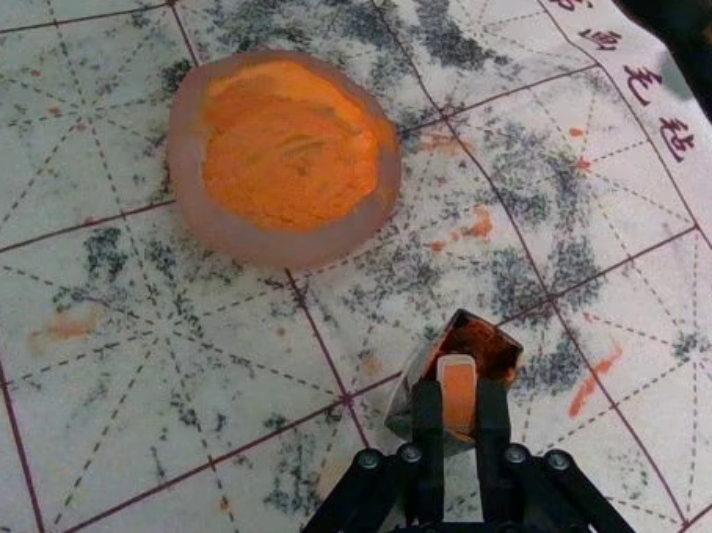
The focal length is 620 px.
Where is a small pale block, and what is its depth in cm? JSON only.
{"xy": [458, 366], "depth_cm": 15.8}
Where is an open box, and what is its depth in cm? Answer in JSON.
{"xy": [483, 337], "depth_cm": 19.1}
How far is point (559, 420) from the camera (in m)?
0.243
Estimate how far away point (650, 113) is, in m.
0.329
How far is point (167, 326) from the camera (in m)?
0.220
